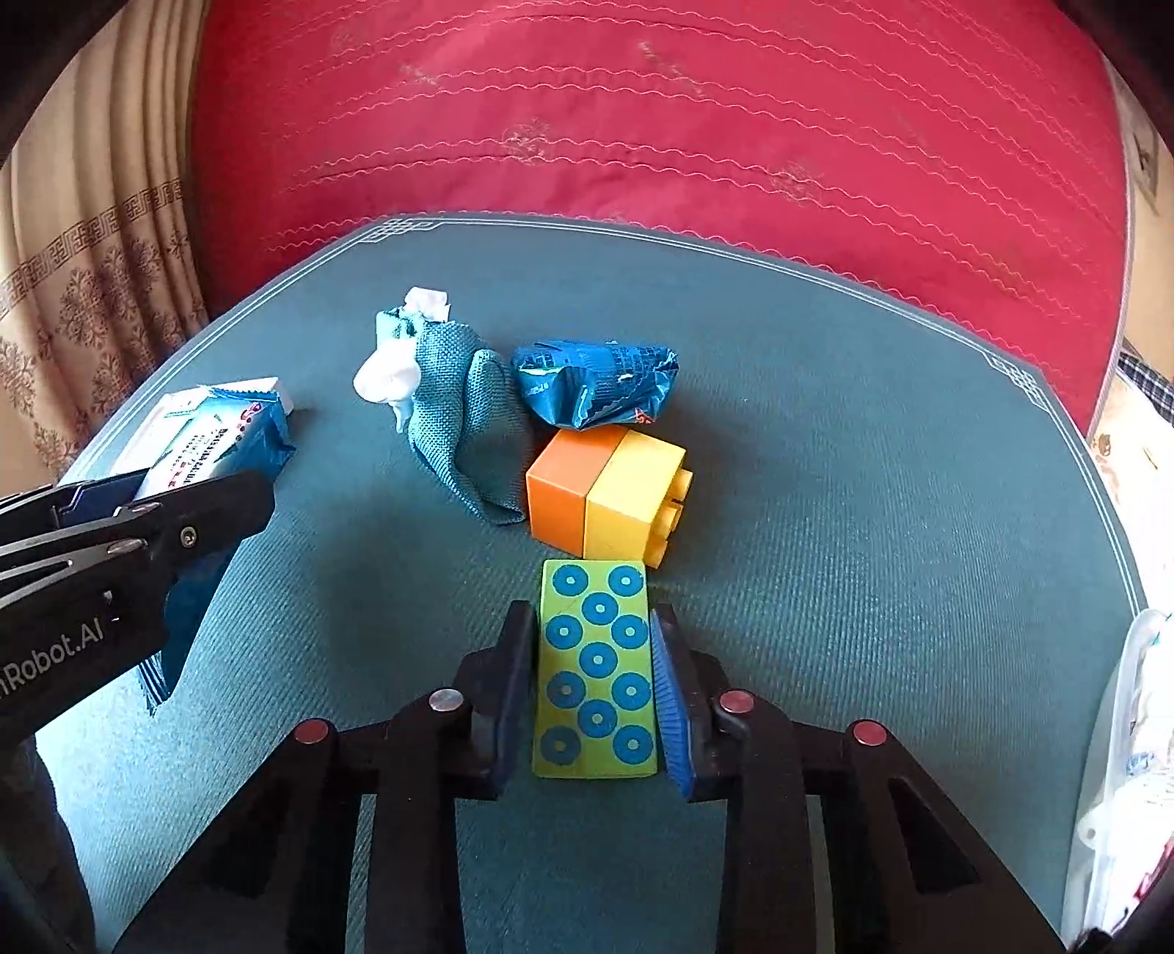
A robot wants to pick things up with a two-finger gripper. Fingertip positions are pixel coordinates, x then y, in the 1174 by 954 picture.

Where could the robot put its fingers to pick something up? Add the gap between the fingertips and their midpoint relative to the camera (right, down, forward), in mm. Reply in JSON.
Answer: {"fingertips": [[619, 582], [703, 430]], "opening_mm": 69, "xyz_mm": [25, -1, 137]}

